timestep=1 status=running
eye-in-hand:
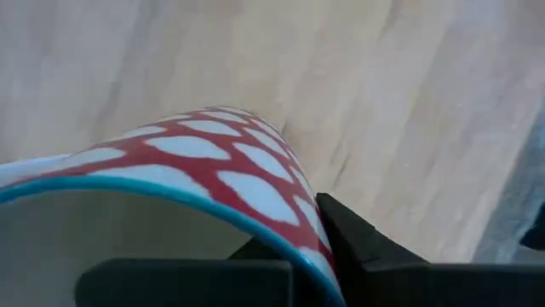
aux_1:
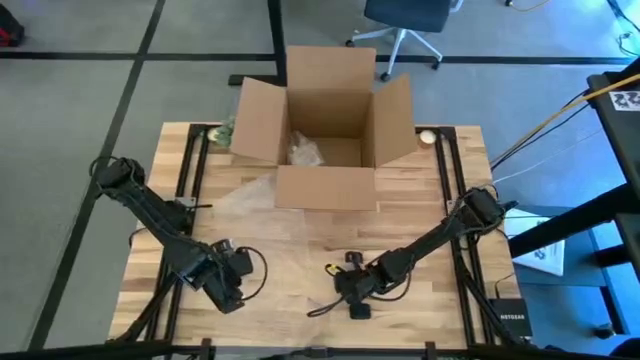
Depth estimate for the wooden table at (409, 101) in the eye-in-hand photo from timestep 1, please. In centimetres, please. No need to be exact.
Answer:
About 21 cm.
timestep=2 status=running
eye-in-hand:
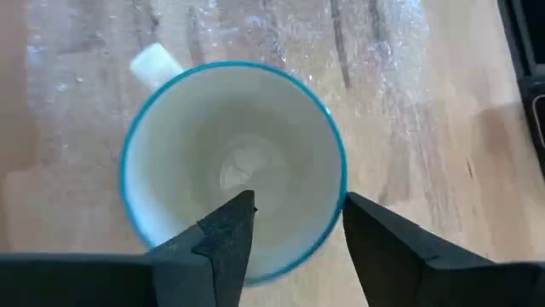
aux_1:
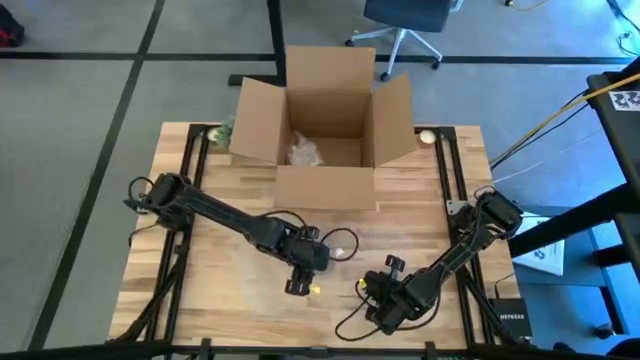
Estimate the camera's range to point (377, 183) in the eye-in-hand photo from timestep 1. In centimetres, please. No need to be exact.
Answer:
I'd say 22 cm.
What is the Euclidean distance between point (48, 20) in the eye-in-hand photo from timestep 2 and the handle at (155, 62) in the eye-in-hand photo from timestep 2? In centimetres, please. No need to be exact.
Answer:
Approximately 9 cm.
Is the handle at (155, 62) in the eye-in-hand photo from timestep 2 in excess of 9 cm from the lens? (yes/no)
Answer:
Yes.
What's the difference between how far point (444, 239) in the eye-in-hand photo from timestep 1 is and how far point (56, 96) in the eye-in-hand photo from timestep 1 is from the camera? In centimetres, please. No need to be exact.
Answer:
Estimated 4 cm.
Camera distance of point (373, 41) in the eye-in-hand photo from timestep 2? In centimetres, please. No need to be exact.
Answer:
22 cm, roughly.
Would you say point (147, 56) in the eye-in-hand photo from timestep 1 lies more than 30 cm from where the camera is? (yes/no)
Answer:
No.
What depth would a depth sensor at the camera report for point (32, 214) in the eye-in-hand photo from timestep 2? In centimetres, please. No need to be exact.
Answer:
I'd say 20 cm.
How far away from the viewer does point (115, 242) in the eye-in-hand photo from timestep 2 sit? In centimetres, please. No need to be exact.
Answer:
Close to 20 cm.
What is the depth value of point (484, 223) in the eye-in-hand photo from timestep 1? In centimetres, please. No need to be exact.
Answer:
23 cm.
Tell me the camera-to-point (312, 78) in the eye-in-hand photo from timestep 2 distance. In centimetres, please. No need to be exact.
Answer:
22 cm, roughly.
